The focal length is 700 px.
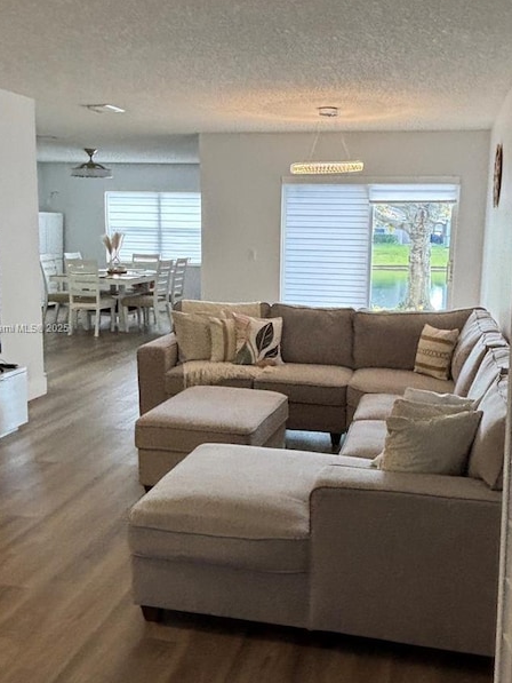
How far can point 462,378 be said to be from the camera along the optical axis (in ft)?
12.6

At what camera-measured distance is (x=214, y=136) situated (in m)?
6.93

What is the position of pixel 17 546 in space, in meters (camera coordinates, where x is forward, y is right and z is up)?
(3.19, -1.06, -0.91)

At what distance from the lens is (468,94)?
462 centimetres

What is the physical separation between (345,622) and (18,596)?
1.28 m

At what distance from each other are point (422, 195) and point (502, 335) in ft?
10.0

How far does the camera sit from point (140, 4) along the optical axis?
286 cm

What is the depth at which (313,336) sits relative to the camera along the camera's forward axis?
5.07 meters

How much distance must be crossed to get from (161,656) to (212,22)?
259 centimetres

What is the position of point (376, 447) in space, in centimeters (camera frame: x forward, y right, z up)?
(315, 55, -48)

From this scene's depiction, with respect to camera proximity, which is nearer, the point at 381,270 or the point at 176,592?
the point at 176,592

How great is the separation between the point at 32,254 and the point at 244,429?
2.79 metres

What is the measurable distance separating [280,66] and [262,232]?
308 centimetres

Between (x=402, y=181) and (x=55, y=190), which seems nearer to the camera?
(x=402, y=181)

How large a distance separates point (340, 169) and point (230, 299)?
220cm

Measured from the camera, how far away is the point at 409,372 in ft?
15.6

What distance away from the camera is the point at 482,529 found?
2228mm

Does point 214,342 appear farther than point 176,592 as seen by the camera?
Yes

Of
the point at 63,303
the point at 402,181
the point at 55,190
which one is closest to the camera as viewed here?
the point at 402,181

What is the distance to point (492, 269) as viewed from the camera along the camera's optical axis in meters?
5.40

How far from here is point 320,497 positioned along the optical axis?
2.35 meters

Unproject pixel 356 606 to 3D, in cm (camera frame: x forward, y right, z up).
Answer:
(237, 34, -90)

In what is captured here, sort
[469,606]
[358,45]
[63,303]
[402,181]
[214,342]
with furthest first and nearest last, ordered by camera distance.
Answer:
[63,303] → [402,181] → [214,342] → [358,45] → [469,606]
